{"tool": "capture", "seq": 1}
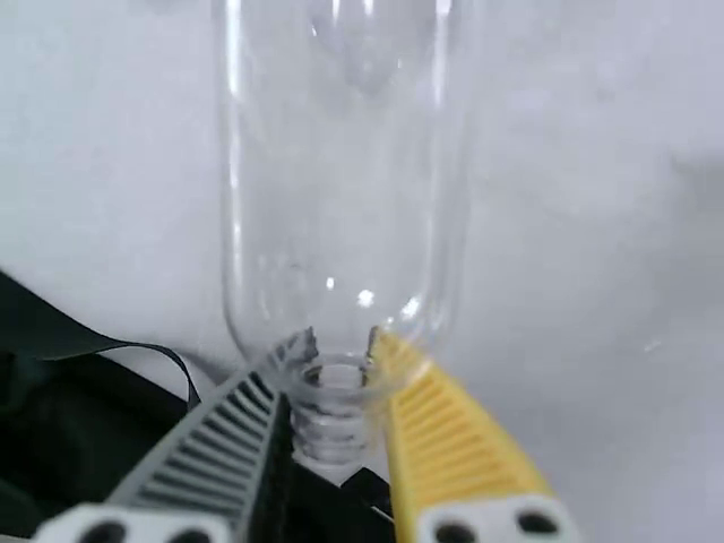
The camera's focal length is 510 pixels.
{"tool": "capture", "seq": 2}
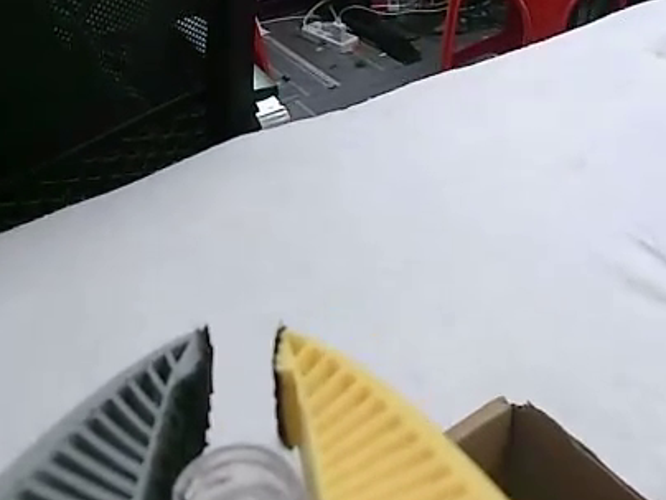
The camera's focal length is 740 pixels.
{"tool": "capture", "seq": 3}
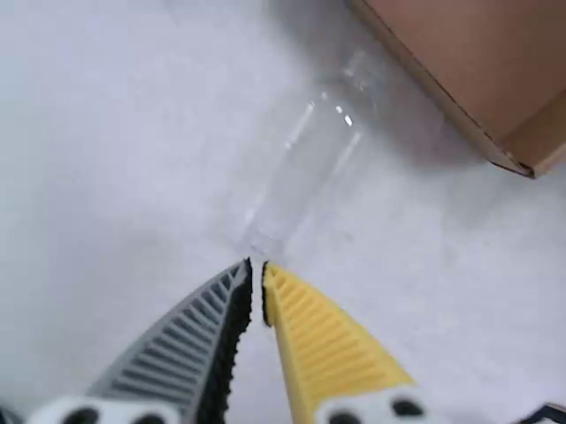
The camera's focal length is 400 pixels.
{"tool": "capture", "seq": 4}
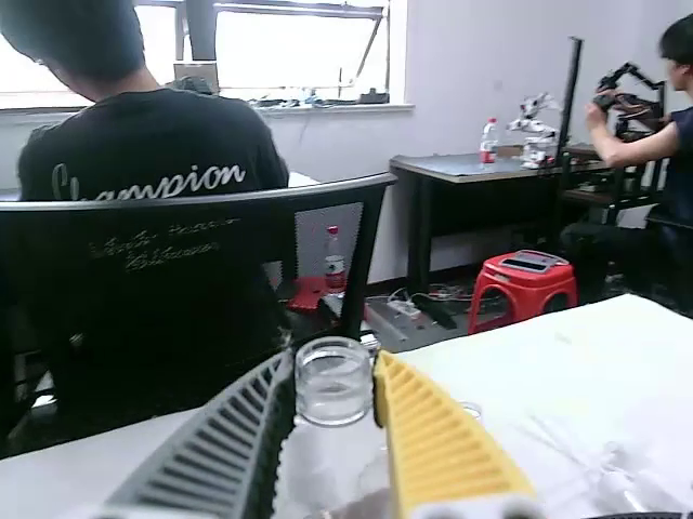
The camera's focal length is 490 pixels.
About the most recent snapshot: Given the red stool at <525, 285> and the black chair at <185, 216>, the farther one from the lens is the red stool.
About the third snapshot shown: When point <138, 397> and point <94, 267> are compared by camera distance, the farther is point <94, 267>.
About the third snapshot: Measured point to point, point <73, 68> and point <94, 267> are 119 millimetres apart.
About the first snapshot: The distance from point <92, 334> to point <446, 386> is 258 millimetres.
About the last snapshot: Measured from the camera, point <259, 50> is 1888 millimetres away.
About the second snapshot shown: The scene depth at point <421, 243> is 293 millimetres.
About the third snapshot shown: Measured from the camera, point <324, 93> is 210 millimetres away.
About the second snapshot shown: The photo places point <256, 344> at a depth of 258 millimetres.
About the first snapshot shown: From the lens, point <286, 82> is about 204 millimetres away.
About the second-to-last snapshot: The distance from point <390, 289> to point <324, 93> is 118 millimetres.
